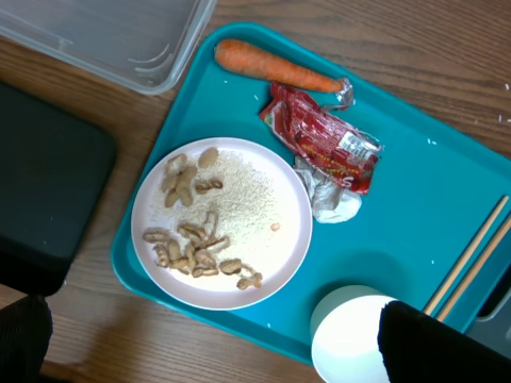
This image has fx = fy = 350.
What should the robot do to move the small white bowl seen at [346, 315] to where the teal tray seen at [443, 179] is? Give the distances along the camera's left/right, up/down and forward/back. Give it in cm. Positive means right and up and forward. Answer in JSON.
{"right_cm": 10.0, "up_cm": 15.6, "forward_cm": -1.9}
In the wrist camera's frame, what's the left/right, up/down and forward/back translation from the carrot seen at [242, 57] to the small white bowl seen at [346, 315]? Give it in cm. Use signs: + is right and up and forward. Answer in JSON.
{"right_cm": 12.6, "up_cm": -26.5, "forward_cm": 7.9}
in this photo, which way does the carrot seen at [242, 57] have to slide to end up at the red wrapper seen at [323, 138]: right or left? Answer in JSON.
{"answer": "right"}
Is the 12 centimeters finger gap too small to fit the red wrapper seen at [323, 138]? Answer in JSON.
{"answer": false}
